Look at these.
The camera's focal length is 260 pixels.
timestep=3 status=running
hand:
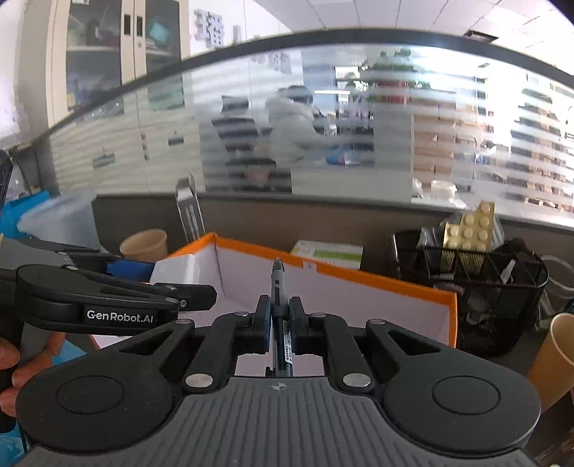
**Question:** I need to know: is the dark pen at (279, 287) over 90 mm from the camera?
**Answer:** yes

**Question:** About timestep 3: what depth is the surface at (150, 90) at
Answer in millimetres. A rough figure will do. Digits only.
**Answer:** 365

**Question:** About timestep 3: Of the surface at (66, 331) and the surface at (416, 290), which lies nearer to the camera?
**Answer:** surface at (66, 331)

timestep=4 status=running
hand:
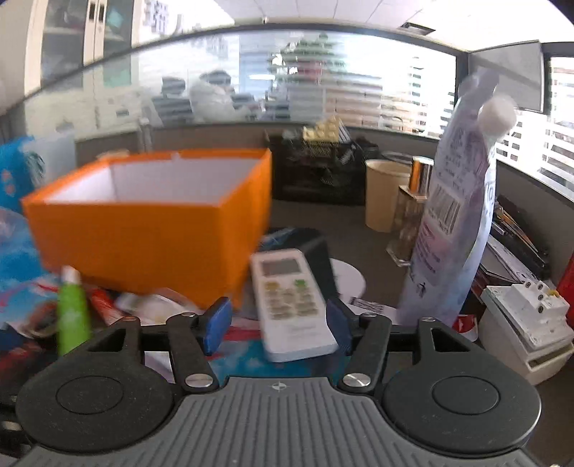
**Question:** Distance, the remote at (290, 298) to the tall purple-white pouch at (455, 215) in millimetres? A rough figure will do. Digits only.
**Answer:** 145

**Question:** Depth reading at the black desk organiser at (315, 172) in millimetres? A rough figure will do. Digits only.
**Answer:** 450

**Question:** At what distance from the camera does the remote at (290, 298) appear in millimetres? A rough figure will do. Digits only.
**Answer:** 222

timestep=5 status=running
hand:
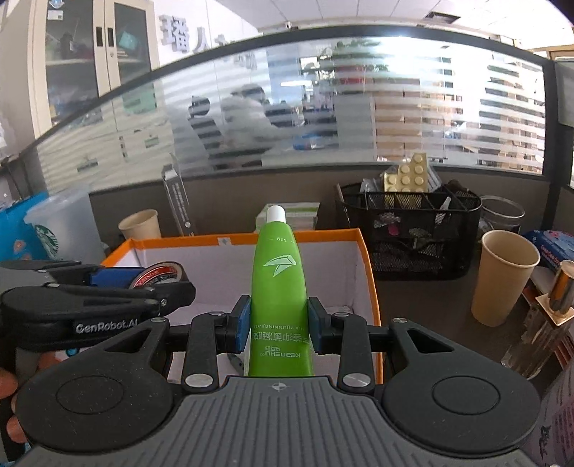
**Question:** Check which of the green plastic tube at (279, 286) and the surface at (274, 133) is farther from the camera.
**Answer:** surface at (274, 133)

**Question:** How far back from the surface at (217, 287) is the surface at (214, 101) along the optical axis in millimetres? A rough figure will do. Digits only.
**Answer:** 78

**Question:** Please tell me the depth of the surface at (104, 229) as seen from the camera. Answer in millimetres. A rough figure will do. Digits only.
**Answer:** 596

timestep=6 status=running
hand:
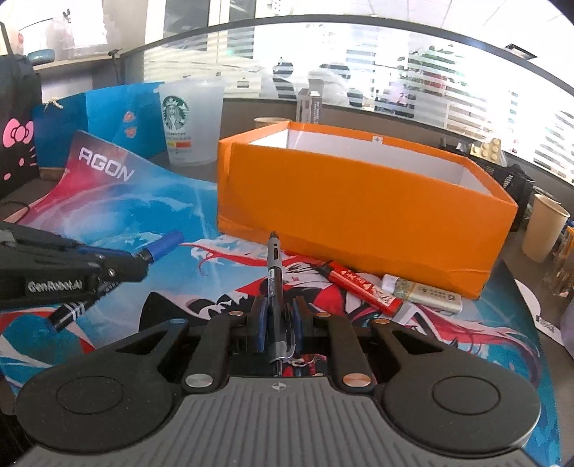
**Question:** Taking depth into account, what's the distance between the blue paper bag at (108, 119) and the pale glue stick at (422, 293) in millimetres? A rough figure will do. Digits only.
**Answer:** 591

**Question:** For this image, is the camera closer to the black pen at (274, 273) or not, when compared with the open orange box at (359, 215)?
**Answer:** yes

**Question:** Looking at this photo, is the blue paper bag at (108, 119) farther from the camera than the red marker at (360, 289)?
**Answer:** yes

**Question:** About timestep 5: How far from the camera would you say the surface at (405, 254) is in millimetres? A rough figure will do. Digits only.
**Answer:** 328

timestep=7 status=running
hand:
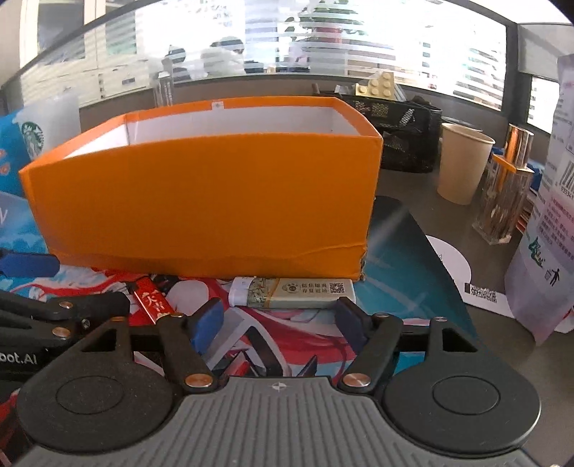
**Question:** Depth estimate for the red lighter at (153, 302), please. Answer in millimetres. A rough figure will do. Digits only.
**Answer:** 159

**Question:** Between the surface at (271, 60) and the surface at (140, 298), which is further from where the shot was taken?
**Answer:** surface at (271, 60)

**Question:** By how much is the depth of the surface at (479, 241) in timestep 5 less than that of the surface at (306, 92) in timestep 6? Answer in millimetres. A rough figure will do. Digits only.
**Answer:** 170

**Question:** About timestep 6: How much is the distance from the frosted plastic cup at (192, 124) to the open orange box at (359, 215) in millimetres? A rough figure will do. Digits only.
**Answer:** 401

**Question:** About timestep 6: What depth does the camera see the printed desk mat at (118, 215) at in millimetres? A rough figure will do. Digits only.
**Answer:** 321

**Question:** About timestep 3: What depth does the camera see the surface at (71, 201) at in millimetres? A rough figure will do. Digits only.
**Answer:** 325

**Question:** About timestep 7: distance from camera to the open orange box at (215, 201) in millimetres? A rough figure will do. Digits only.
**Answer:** 147

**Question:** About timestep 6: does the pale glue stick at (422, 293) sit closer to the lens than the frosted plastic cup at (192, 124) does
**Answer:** yes

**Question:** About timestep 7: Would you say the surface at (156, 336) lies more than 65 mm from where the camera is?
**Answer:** yes

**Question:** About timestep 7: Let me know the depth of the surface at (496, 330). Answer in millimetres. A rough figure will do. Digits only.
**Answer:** 136

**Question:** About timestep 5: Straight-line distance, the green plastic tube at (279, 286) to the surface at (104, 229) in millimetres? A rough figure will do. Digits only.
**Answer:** 644

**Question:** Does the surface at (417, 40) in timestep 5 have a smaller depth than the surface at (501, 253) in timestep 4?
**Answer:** no

